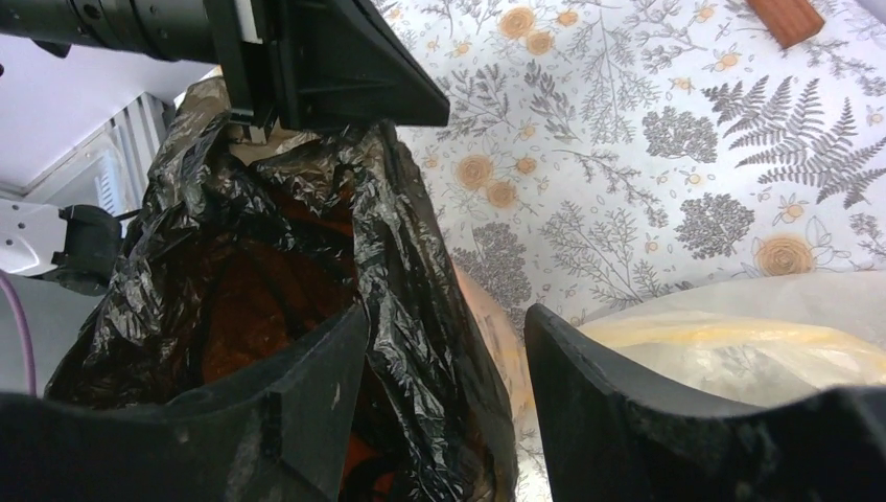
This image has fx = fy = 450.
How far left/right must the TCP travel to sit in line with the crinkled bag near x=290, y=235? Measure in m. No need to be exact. 0.09 m left
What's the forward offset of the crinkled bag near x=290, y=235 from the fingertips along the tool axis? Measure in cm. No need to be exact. 10 cm
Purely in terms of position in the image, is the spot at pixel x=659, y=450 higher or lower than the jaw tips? lower
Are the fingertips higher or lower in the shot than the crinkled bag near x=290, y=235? lower
